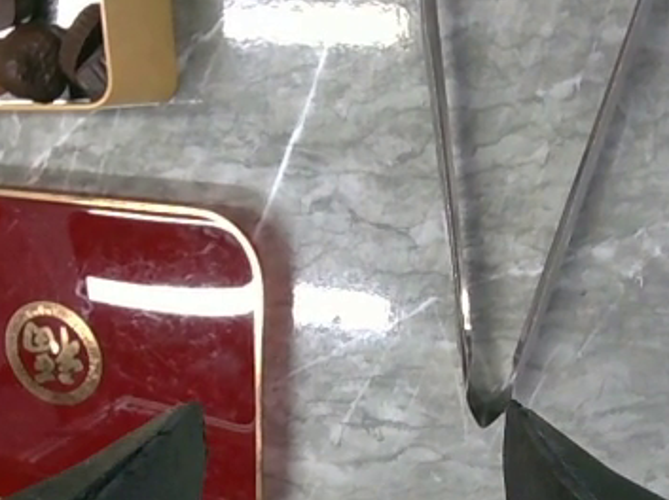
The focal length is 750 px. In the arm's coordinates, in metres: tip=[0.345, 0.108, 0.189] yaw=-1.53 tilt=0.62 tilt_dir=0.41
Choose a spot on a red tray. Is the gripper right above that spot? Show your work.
Red tray: at (18, 328)
Going straight down, the gripper lands at: (472, 249)
Error right in the picture ≈ -0.228 m
Error up in the picture ≈ -0.051 m
Picture right, in the arm's axes = (cos(yaw), sin(yaw)) = (cos(-1.53), sin(-1.53)) = (0.041, -0.999)
Picture up, in the arm's axes = (-sin(yaw), cos(yaw)) = (0.999, 0.041)
Move = error right · picture right + error up · picture up = -0.228 · (0.041, -0.999) + (-0.051) · (0.999, 0.041) = (-0.060, 0.226) m
Target = tip + move = (0.345, 0.108) + (-0.060, 0.226) = (0.285, 0.334) m
Length of the move = √((-0.060)² + 0.226²) = 0.234 m
Lined up (within 0.02 m)? 0.234 ≥ 0.02, so no
